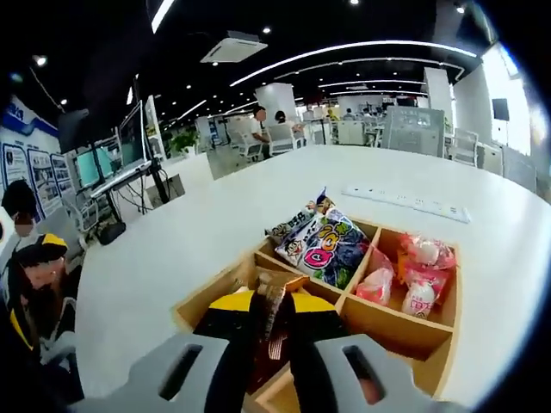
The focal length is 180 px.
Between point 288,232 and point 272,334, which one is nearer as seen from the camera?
point 272,334

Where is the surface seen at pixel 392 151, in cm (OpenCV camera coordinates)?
(57.1, -28.2, 69.1)

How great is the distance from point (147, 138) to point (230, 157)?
4406 mm

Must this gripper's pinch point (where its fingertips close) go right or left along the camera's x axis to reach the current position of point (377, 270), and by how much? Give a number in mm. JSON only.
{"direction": "right", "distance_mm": 80}

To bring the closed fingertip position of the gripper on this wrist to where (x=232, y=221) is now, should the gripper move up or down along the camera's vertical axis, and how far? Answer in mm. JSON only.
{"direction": "up", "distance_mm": 34}

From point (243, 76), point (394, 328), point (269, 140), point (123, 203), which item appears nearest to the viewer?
point (394, 328)

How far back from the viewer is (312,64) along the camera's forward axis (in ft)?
12.455

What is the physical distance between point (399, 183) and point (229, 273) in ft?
1.421

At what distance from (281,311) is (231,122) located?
578.2 centimetres

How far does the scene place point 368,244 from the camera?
0.174 m

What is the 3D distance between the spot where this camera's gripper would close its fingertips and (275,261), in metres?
0.035

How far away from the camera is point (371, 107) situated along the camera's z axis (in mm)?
4509

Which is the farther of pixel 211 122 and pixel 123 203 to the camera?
pixel 211 122

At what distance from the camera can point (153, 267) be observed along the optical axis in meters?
0.243

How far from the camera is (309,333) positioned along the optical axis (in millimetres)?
64

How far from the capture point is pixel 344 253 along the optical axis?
167 mm

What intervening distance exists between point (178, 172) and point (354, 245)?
191.0cm

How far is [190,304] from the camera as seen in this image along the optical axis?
130 millimetres

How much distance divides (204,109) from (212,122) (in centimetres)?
58.8

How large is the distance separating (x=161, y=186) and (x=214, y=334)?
844 millimetres

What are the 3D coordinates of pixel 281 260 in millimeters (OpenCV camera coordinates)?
(9, 50, 175)

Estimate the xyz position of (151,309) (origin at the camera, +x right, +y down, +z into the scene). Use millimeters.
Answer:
(-152, 125, 166)

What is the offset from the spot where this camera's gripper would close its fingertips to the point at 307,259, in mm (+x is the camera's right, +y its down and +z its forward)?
(21, -11, 31)

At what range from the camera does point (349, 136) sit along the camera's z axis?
4.594m

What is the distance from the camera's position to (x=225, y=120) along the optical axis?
5.055m

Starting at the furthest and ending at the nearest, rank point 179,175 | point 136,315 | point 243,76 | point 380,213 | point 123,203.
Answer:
point 243,76 → point 179,175 → point 123,203 → point 380,213 → point 136,315

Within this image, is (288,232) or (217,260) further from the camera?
(217,260)
